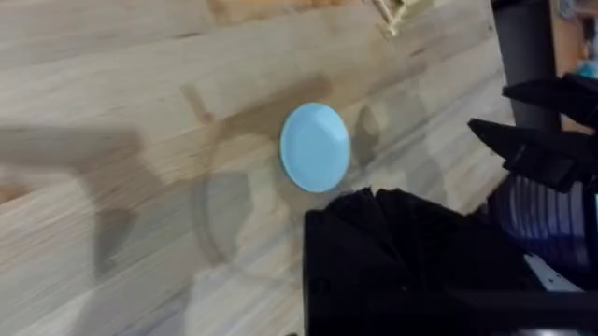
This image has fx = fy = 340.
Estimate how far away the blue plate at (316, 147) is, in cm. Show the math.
True span ≈ 11.5 cm
Opposite edges: (315, 103), (315, 192)
Apparent span = 192 − 103 = 89 px
Depth = focal length × true span ÷ apparent span = 340 × 11.5 ÷ 89 = 43.9 cm
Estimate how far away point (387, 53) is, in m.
0.539
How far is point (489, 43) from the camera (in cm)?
76.3
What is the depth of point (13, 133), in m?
0.259
